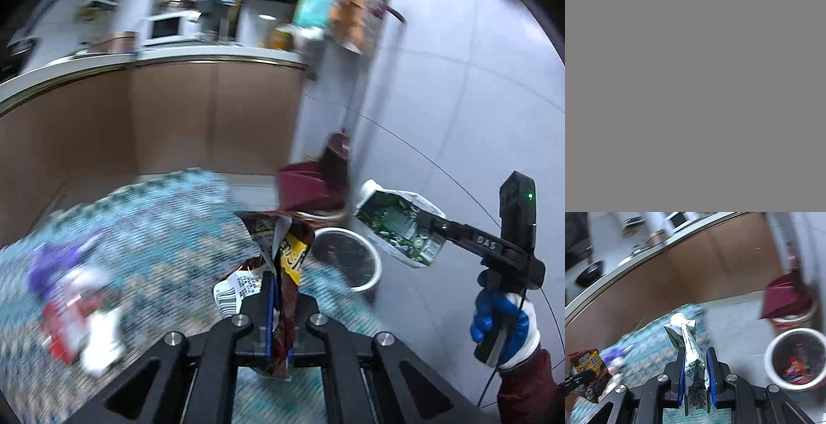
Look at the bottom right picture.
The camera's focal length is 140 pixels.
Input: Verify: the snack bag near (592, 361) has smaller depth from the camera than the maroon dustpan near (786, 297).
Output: Yes
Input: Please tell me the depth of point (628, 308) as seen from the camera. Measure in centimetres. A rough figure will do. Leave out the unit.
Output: 83
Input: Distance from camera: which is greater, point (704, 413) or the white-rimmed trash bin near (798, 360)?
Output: white-rimmed trash bin near (798, 360)
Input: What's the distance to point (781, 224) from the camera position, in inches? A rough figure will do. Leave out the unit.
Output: 20
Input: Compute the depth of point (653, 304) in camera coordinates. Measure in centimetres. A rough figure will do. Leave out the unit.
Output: 100
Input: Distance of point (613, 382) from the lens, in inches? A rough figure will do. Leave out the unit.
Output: 14
